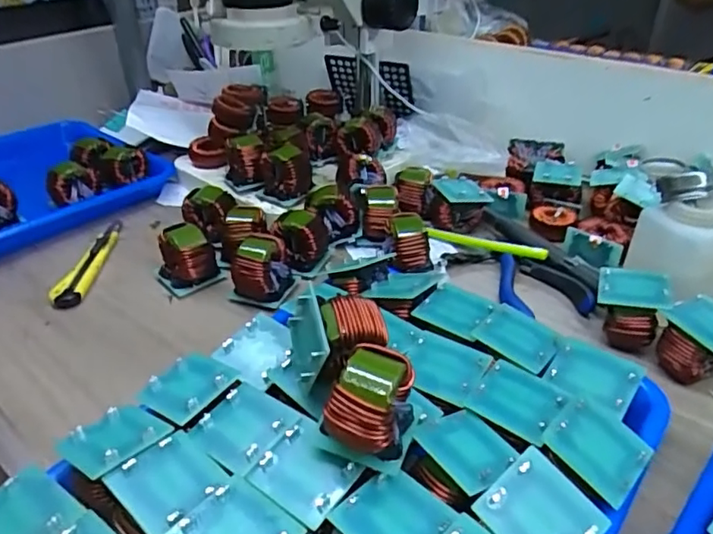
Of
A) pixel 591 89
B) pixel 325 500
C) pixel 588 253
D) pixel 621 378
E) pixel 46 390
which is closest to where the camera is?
pixel 325 500

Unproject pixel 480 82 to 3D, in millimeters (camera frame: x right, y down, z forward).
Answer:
(148, -221, 690)

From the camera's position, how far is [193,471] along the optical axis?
0.938ft

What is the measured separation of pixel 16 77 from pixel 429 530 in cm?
77.1

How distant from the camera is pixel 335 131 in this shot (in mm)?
639

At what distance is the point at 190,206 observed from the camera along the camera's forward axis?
1.789 ft

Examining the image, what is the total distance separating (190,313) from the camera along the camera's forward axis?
47.5cm

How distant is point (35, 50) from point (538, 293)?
0.70 m

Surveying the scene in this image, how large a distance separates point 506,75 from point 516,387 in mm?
463

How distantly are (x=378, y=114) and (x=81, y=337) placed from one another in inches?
15.23

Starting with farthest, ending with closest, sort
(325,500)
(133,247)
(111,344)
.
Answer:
(133,247) → (111,344) → (325,500)

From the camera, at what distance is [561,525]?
259 mm

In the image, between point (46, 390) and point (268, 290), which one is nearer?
point (46, 390)

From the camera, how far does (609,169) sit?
0.57 m

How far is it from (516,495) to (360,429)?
79mm

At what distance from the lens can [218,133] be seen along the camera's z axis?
0.64 metres

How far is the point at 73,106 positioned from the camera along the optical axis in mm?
793

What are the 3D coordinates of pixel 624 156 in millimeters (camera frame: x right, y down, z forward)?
(275, -113, 591)

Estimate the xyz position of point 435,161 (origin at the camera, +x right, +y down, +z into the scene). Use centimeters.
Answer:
(8.7, -11.5, 62.9)

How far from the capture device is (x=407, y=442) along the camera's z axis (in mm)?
296

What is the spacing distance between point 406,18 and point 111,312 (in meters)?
0.43

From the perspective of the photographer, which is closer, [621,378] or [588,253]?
[621,378]

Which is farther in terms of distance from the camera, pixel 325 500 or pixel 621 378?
pixel 621 378
